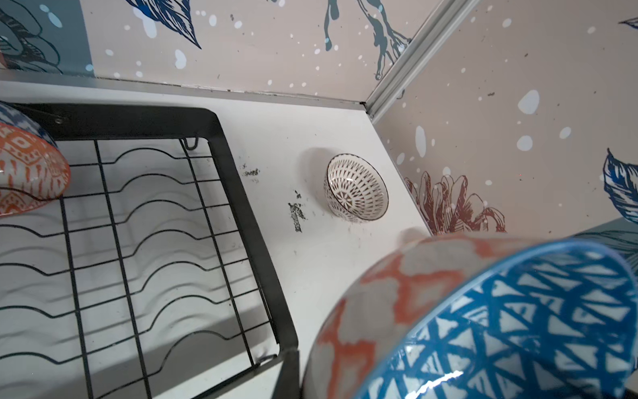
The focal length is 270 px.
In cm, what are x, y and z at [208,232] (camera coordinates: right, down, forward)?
(-13.1, 3.7, 31.4)

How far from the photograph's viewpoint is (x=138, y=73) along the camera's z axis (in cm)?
40.9

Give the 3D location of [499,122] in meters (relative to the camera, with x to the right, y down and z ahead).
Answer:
(0.322, -0.129, 0.504)

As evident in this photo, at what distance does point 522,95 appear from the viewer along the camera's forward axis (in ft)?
1.556

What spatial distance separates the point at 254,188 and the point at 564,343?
0.361m

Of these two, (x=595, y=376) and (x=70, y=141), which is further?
(x=70, y=141)

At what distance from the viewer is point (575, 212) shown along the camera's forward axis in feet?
1.427

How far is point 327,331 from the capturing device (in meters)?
0.073

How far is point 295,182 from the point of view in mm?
446

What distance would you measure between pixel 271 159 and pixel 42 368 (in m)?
0.337

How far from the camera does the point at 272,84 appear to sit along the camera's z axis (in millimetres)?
542

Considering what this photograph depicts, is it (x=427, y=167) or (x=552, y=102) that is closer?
(x=552, y=102)

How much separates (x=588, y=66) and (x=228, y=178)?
0.525 metres

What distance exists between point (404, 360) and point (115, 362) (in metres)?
0.251

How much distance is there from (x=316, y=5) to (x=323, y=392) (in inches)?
20.24

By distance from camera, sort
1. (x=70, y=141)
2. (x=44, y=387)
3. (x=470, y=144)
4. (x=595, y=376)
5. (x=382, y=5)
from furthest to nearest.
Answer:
1. (x=470, y=144)
2. (x=382, y=5)
3. (x=70, y=141)
4. (x=44, y=387)
5. (x=595, y=376)

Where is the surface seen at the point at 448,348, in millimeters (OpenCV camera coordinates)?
(56, 60, 118)

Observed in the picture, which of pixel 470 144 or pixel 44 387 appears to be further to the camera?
pixel 470 144

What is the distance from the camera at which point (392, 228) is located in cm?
50.9

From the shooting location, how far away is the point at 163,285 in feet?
0.881

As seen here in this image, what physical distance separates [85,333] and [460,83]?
0.665 m

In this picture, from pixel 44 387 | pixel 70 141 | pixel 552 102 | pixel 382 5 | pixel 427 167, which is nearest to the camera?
pixel 44 387

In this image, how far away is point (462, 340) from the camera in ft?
0.384
